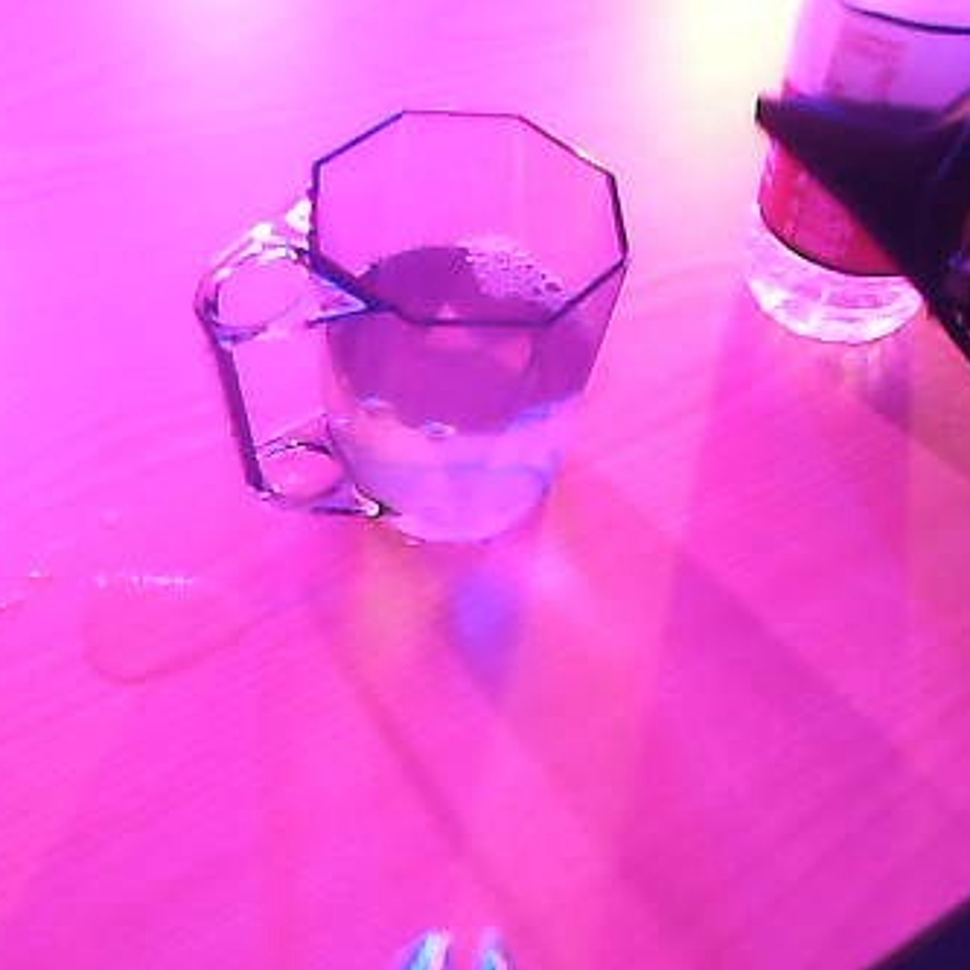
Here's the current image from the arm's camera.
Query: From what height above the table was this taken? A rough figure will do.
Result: 323 mm
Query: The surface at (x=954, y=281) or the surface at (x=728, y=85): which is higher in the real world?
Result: The surface at (x=954, y=281)
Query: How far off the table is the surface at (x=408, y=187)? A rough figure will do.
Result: 86 mm
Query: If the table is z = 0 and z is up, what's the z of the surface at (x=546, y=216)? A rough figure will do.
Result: 84 mm
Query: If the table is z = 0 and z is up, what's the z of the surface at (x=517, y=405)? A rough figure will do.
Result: 70 mm
